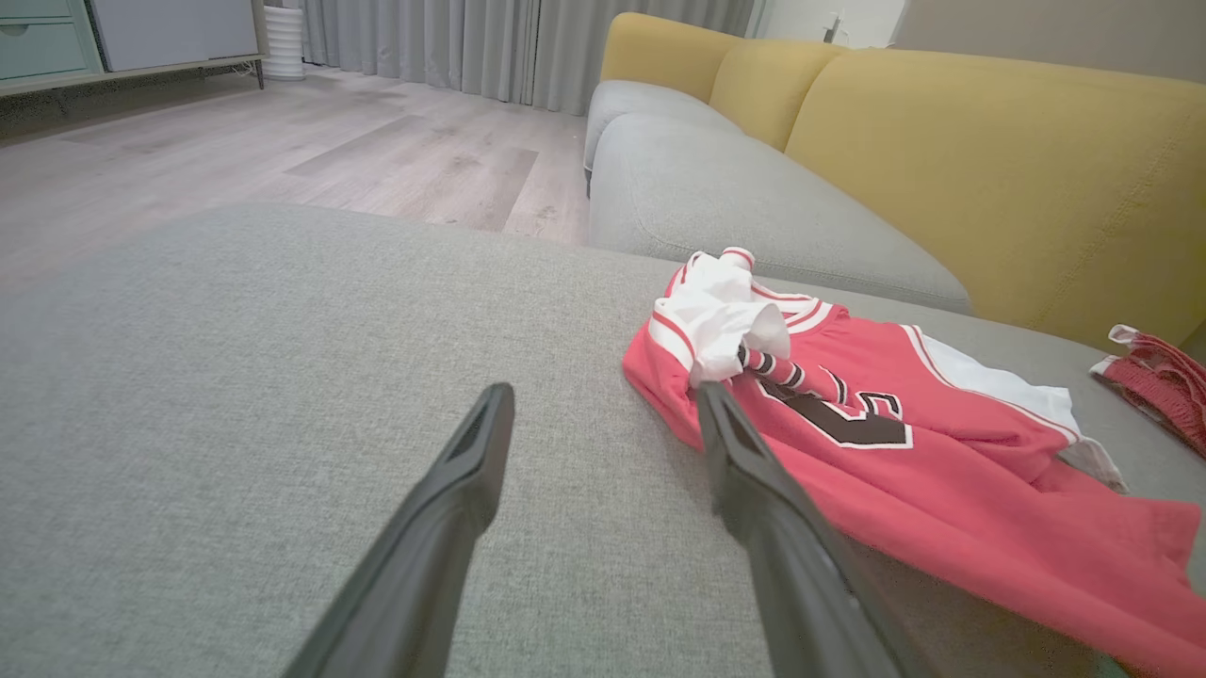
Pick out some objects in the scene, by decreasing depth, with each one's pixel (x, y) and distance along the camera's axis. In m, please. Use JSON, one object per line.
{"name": "gray curtain", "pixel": [545, 54], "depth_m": 3.173}
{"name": "white ribbed bin", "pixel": [284, 25], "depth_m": 2.407}
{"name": "white cabinet", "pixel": [134, 34], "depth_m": 1.522}
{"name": "red jersey", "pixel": [942, 462], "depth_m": 0.217}

